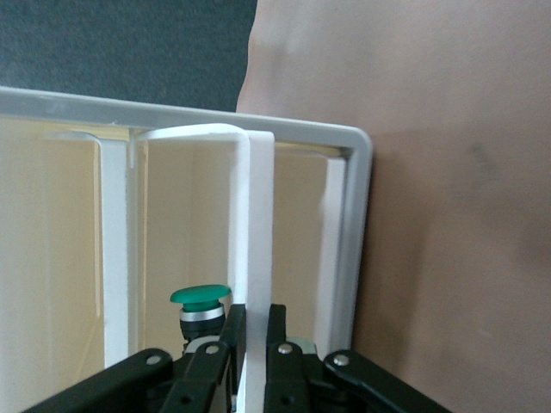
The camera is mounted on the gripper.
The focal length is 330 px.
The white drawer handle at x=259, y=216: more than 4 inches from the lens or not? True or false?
True.
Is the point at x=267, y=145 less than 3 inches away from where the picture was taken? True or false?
False.
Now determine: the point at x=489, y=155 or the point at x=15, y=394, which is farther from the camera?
point at x=15, y=394
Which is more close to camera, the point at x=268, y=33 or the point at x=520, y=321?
point at x=520, y=321
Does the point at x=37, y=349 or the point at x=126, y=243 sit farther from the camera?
point at x=37, y=349
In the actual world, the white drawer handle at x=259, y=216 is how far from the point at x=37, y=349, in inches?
9.2
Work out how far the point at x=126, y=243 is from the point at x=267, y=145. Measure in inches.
3.9
